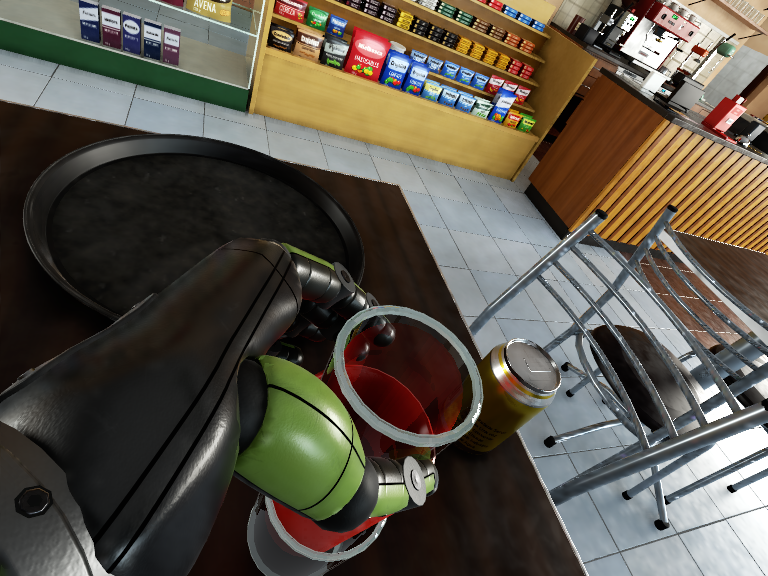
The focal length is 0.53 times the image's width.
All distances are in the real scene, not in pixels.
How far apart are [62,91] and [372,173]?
1.470 m

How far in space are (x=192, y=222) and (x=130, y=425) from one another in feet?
1.526

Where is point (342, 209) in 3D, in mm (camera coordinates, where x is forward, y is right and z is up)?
(589, -59, 111)

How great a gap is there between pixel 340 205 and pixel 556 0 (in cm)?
454.4

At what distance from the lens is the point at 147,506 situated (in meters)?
0.064

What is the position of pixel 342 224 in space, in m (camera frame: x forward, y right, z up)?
(0.583, -0.058, 0.089)

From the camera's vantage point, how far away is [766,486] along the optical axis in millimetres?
1820

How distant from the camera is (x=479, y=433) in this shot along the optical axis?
383mm

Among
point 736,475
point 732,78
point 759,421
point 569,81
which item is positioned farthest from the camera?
point 732,78

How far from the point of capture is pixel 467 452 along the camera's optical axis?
418 millimetres

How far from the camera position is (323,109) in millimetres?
2430

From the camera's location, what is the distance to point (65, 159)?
17.66 inches

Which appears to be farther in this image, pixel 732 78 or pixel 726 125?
pixel 732 78

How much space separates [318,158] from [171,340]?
2.332 m

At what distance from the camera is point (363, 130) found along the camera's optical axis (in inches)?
101.98

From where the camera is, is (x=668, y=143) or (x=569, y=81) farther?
(x=569, y=81)

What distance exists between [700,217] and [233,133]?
3155 millimetres

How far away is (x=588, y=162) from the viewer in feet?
8.688

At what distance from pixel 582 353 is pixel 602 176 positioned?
5.774 ft

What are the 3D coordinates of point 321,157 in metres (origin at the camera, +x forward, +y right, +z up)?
(2.300, -0.345, 0.720)

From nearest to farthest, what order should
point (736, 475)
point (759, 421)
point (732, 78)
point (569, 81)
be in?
point (759, 421)
point (736, 475)
point (569, 81)
point (732, 78)

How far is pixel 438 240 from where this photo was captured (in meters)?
2.175

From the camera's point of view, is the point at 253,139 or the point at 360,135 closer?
the point at 253,139
